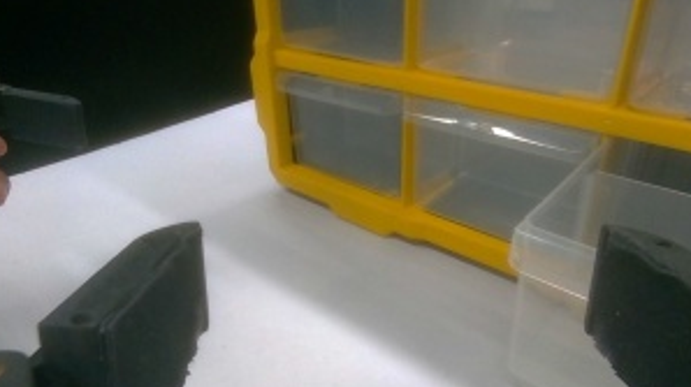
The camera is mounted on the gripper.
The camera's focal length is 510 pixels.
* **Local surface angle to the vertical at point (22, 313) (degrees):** 90
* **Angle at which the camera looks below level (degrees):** 28
